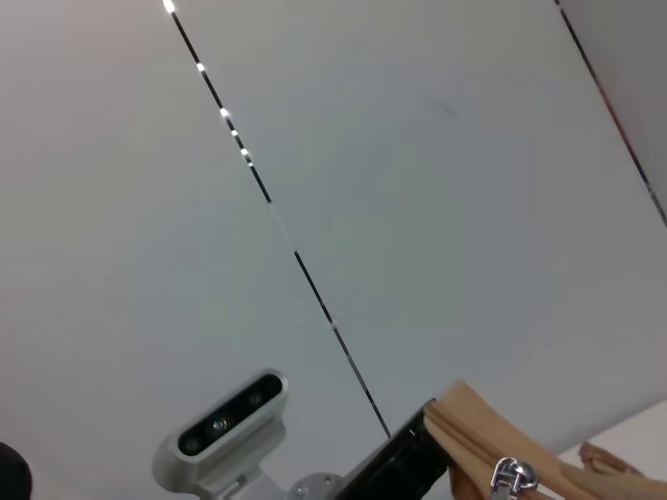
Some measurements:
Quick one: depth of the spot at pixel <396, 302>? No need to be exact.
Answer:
About 0.76 m.
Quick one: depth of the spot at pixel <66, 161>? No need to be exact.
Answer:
About 0.72 m.
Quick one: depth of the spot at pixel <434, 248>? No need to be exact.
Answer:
About 0.76 m.
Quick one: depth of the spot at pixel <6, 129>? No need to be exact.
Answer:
About 0.72 m.
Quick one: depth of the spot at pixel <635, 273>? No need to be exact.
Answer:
About 0.77 m.
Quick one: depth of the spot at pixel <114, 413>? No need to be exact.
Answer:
About 0.76 m.
